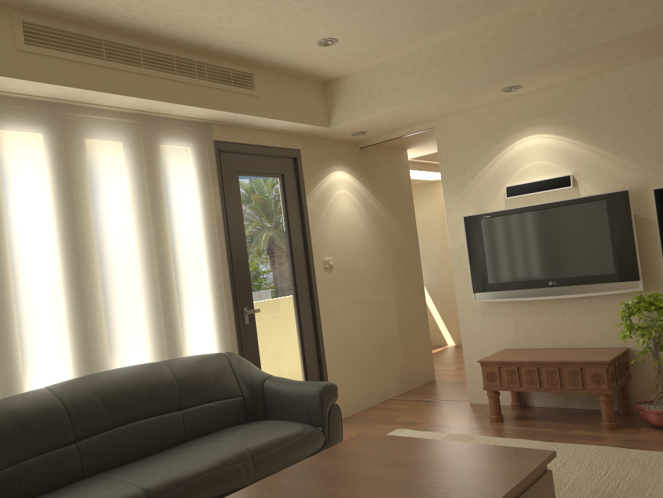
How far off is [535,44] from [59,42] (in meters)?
3.11

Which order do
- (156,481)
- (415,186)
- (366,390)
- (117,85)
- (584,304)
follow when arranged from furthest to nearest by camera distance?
1. (415,186)
2. (366,390)
3. (584,304)
4. (117,85)
5. (156,481)

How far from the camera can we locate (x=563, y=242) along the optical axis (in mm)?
4855

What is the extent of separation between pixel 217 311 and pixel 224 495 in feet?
5.39

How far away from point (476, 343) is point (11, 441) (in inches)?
150

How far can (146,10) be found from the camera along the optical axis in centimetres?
364

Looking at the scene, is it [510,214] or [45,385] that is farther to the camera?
[510,214]

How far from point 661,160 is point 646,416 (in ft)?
6.02

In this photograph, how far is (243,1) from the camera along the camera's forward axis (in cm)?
367

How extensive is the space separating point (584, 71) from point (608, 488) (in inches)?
116

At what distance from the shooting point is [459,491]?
229 centimetres

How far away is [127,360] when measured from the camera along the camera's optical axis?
3995 mm

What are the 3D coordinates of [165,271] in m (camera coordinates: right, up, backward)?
(-1.16, -0.15, -4.30)

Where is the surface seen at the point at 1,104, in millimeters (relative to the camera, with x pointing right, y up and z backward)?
(-1909, 833, -3574)

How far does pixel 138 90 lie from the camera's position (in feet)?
13.0

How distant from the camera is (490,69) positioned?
4.46 m

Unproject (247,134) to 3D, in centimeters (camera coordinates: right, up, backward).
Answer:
(-68, 94, -506)

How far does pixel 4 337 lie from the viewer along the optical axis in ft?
11.3

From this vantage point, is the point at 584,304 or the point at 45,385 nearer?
the point at 45,385

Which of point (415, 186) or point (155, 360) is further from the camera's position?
point (415, 186)

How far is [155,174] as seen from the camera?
14.2 ft

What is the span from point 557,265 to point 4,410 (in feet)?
12.9

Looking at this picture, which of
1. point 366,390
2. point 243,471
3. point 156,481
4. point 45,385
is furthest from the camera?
point 366,390
